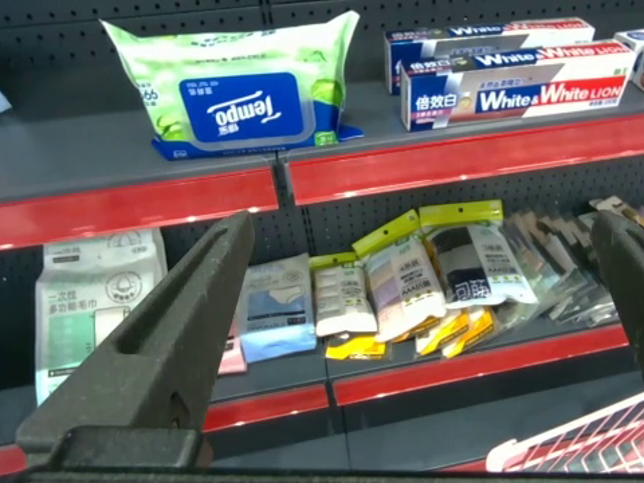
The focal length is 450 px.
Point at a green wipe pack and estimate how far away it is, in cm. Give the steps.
Location: (243, 91)
Endpoints: (138, 90), (342, 82)
Apparent size = sqrt((342 - 138)^2 + (90 - 82)^2) = 204 px
True size: about 16.8 cm
Depth = focal length * true size / apparent size = 450 * 16.8 / 204 = 37.1 cm
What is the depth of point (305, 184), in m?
0.413
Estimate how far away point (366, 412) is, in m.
0.956
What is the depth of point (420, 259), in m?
0.756
